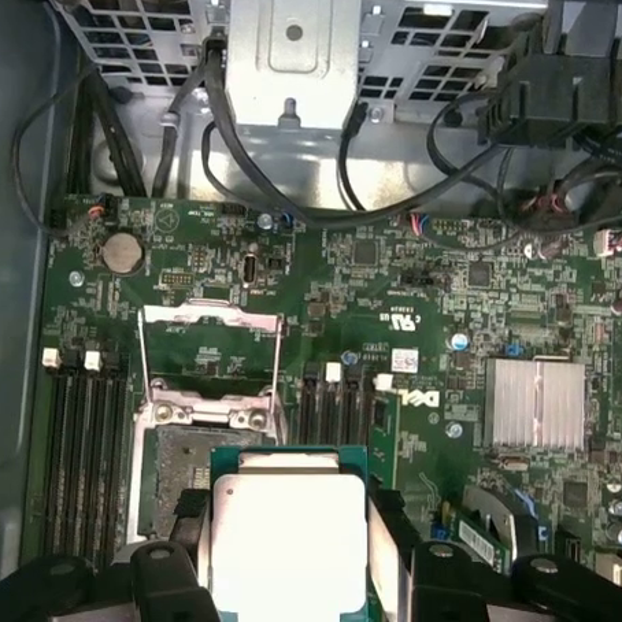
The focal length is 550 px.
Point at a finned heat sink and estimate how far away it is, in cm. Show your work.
Position in the image: (536, 403)
Edge pixels: (485, 403), (583, 407)
Span in the image = √((583 - 485)² + (407 - 403)²) = 98 px
Real span ≈ 4.6 cm
Depth = focal length · real span / span in the image = 550 · 4.6 / 98 = 25.8 cm
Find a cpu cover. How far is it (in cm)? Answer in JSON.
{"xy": [211, 313], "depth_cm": 22.9}
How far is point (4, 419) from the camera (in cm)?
24.9
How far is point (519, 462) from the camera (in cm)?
26.4
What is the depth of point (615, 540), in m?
0.264
